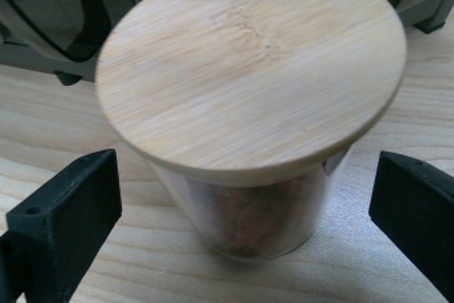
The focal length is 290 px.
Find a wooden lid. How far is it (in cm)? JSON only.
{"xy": [249, 67], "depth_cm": 6.0}
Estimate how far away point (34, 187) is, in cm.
15.7
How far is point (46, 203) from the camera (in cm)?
6.3
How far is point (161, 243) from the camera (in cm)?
13.0
